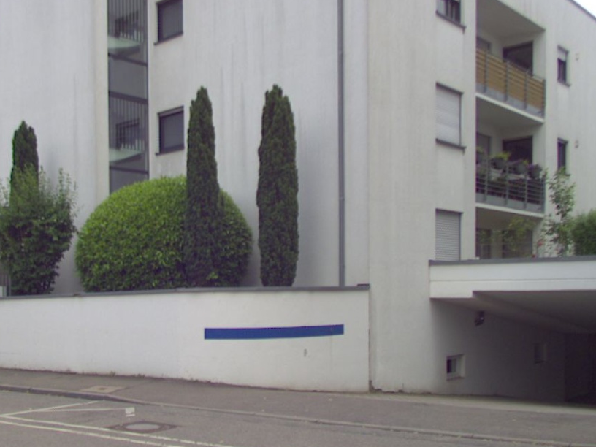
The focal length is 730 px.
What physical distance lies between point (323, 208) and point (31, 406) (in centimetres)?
757

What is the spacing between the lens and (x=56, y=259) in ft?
53.7

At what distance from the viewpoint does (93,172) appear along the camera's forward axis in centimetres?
1796

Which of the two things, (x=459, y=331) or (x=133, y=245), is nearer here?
(x=133, y=245)

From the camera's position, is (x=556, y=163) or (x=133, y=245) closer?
(x=133, y=245)

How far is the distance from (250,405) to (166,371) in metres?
2.83

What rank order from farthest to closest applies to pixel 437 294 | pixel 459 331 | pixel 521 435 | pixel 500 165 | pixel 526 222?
pixel 526 222 → pixel 500 165 → pixel 459 331 → pixel 437 294 → pixel 521 435

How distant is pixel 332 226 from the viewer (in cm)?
1585

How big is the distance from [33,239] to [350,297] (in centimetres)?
716

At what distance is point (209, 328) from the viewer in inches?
504

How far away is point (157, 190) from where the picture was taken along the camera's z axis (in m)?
15.7

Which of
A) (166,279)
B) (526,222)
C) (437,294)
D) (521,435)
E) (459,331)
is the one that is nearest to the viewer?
(521,435)

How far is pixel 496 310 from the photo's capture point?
722 inches

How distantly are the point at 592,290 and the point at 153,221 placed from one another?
8735mm

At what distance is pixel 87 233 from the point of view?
51.4 ft

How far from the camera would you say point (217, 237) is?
1483 centimetres

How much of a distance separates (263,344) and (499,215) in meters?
11.8

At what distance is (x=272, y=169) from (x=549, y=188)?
12698 millimetres

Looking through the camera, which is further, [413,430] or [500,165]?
[500,165]

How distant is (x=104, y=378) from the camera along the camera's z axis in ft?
45.0

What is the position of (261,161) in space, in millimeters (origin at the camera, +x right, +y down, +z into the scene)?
(-881, -1384, 17166)

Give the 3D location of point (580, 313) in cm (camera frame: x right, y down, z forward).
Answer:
(665, 217, 1882)

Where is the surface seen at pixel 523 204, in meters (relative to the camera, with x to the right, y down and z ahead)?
(6.43, -0.47, 23.01)
